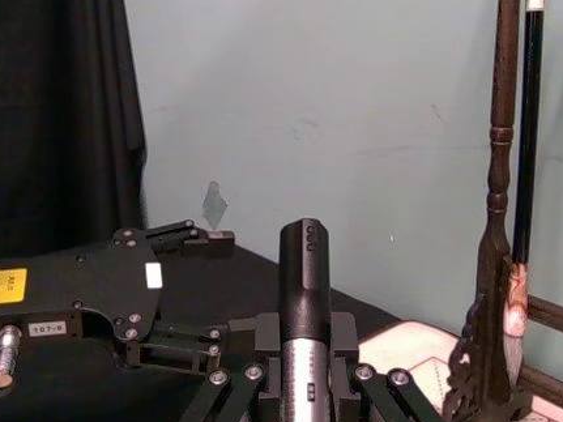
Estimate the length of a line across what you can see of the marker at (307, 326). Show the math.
Physical span ≈ 1.5 cm
Edge pixels: (280, 326), (329, 326)
Span in pixels = 329 - 280 = 49 px
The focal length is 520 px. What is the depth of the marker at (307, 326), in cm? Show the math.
Distance from the camera = focal length · physical span / span in pixels = 520 · 1.5 / 49 = 15.9 cm
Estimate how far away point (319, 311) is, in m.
0.160
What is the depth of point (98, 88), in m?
0.884
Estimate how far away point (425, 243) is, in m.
0.482
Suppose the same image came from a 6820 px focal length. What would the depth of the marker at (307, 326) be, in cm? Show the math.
Distance from the camera = focal length · physical span / span in pixels = 6820 · 1.5 / 49 = 208.8 cm
